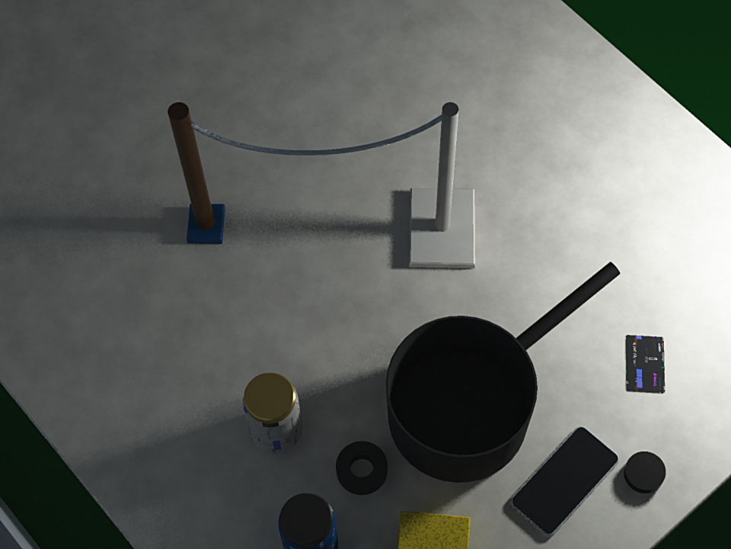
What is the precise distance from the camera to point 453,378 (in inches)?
78.92

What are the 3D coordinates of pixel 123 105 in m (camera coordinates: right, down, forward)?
(-0.375, -0.262, 2.217)

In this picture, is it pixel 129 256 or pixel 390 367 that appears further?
pixel 129 256

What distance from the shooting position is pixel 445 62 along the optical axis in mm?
2243

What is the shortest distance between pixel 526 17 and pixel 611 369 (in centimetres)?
61.2

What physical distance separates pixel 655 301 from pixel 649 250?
8.2cm

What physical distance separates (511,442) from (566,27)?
74.9 cm

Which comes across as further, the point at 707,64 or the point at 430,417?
the point at 707,64

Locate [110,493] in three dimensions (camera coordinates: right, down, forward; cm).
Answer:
(-34.7, 29.8, 194.3)

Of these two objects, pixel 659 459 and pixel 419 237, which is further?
pixel 419 237

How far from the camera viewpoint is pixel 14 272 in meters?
2.093

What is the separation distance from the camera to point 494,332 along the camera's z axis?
193.5cm

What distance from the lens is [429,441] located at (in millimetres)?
1964

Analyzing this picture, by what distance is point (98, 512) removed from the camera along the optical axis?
8.814ft

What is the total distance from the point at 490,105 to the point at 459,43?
125mm

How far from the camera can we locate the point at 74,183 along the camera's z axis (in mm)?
2158

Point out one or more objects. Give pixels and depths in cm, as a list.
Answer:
- jar (308, 523): 178.5 cm
- cap (644, 472): 192.8 cm

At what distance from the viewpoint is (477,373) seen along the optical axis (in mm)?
2007
